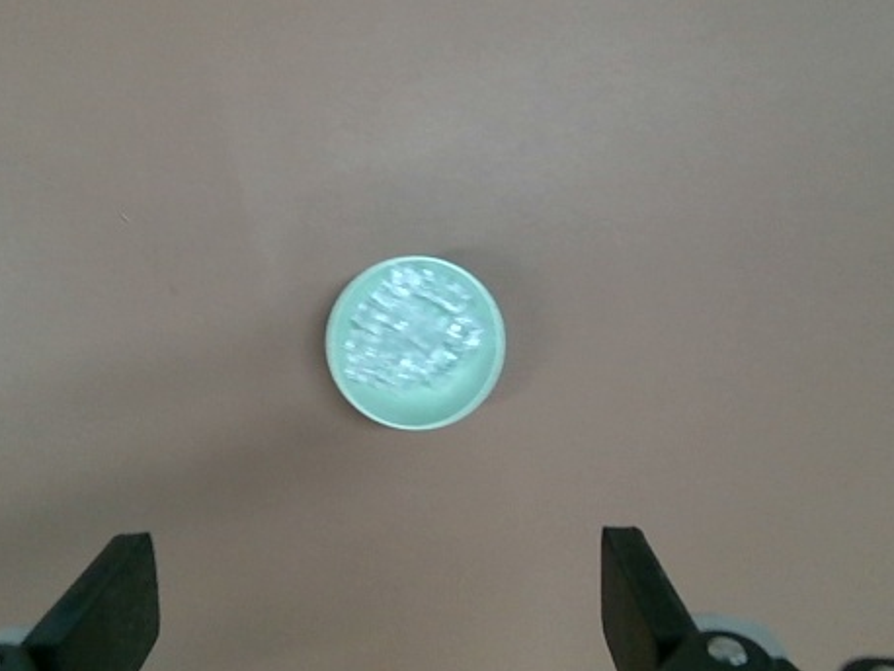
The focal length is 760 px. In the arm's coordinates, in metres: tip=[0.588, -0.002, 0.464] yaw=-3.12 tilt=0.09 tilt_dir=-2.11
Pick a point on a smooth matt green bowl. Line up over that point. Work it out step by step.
Smooth matt green bowl: at (418, 410)
Spot straight below the gripper: (386, 320)
Error right in the image ~ 0.024 m
Error up in the image ~ -0.072 m
Image right, in the arm's axes = (cos(yaw), sin(yaw)) = (cos(-3.12), sin(-3.12)) = (-1.000, -0.022)
Image up, in the arm's axes = (-sin(yaw), cos(yaw)) = (0.022, -1.000)
Move = error right * image right + error up * image up = 0.024 * (-1.000, -0.022) + (-0.072) * (0.022, -1.000) = (-0.026, 0.071) m
Goal = tip + move = (0.588, -0.002) + (-0.026, 0.071) = (0.562, 0.069) m
Distance to move = sqrt((-0.026)**2 + 0.071**2) = 0.076 m
Lined up before moving (within 0.02 m)? 0.076 >= 0.02, so no
